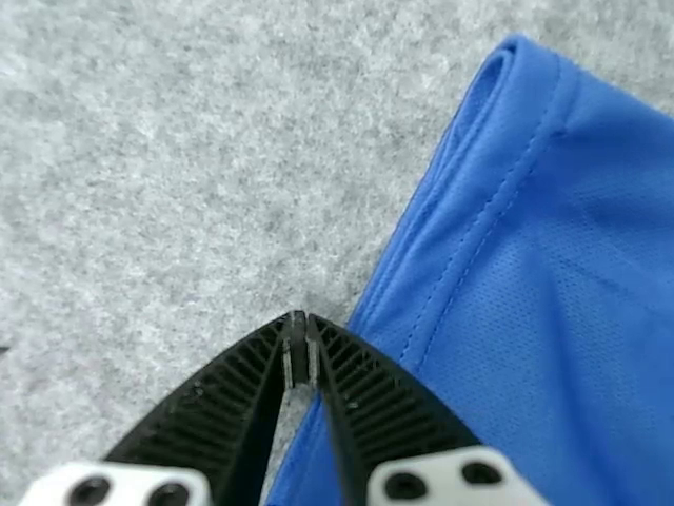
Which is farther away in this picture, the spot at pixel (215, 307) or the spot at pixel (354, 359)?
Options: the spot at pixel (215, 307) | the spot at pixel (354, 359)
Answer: the spot at pixel (215, 307)
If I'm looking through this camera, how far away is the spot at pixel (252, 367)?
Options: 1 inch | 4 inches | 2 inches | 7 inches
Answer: 4 inches
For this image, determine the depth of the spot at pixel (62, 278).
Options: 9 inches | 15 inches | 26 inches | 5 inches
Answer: 5 inches
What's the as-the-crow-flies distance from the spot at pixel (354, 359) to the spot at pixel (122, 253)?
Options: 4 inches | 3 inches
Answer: 3 inches
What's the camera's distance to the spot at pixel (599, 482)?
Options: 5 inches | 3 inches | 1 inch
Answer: 5 inches
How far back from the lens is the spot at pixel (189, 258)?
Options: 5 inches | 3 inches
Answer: 5 inches
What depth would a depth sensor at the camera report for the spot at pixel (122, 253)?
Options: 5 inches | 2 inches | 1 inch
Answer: 5 inches
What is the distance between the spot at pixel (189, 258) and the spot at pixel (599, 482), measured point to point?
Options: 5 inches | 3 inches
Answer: 5 inches
